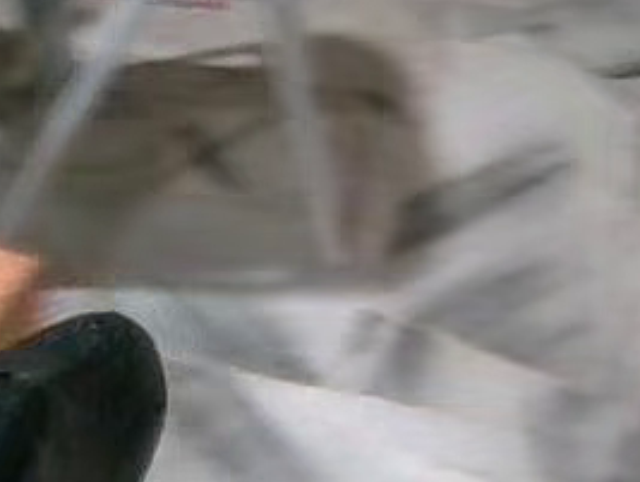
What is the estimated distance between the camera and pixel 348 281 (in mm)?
1165

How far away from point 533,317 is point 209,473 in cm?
43.2

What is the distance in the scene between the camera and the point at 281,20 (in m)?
0.953

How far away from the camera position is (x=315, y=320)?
1116mm

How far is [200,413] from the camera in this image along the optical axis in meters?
1.011

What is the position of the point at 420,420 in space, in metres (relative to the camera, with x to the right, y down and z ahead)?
(0.108, 0.193, 1.022)

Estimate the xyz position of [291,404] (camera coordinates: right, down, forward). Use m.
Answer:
(-0.030, 0.175, 1.027)

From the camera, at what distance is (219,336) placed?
42.85 inches

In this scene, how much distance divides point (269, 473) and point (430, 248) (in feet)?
1.277

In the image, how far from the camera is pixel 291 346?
42.76 inches

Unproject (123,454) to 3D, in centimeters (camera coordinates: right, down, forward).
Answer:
(-1.9, 2.1, 9.4)

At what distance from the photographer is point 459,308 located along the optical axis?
1.148 meters

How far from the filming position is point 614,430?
102.9 centimetres

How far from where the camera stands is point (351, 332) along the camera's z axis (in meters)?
1.107
